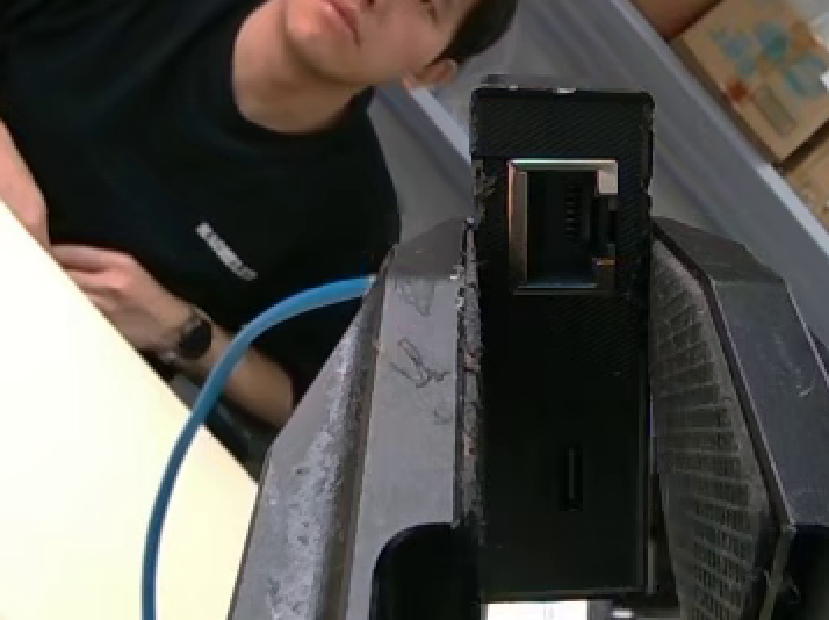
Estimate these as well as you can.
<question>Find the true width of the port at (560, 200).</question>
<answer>0.012 meters</answer>
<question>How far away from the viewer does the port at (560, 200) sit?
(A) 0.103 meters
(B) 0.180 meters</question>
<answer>(A)</answer>
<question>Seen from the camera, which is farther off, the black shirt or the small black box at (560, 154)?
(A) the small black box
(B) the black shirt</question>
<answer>(B)</answer>
